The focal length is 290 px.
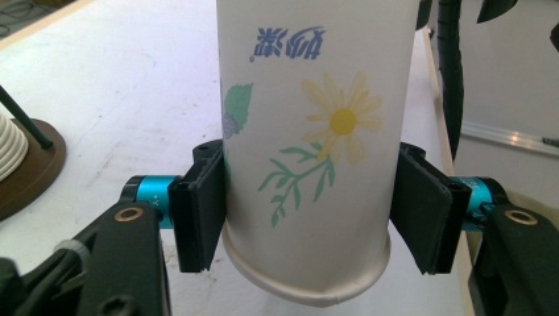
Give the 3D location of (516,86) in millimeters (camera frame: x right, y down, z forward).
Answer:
(925, -282, 1110)

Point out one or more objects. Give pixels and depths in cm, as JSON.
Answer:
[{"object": "cup", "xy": [317, 132], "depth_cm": 7.5}]

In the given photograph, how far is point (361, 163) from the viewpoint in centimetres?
7.8

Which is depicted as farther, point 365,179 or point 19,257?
point 19,257

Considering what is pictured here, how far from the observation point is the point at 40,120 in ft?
0.81

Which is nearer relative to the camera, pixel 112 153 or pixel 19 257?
pixel 19 257

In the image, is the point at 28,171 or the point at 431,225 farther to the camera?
the point at 28,171

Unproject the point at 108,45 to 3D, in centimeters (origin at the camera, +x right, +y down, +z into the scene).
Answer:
(-21.6, -14.3, 35.9)

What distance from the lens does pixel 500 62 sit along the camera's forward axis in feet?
4.04

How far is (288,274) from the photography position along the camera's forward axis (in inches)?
3.43

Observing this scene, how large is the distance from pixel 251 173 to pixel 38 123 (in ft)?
0.85

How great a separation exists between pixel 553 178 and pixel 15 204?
3.707 ft

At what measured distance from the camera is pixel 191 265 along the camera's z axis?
82 millimetres

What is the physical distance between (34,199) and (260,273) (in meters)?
0.21

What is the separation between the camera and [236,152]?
0.279 feet

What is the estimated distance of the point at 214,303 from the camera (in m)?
0.16

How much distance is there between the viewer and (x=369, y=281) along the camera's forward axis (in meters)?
0.09

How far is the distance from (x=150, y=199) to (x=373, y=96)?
6.8 cm
